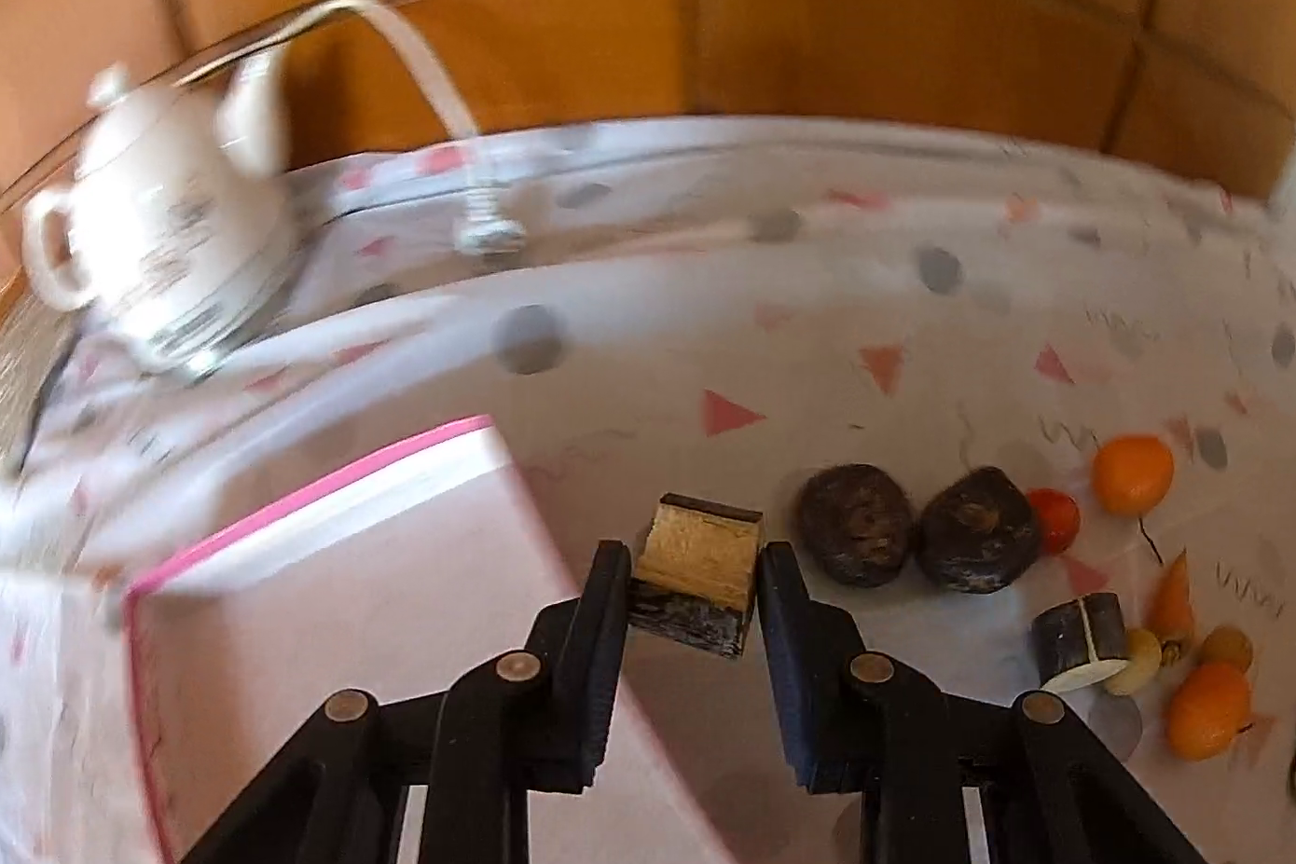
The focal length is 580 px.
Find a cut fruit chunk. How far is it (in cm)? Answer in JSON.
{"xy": [696, 571], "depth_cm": 11.5}
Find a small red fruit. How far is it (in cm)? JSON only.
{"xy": [1054, 518], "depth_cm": 18.4}
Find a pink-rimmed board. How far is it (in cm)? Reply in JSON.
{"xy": [341, 652], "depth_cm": 16.6}
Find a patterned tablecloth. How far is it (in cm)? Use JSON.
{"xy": [882, 279], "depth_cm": 29.2}
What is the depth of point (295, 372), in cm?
23.9
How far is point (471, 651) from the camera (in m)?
0.170
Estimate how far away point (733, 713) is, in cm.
16.3
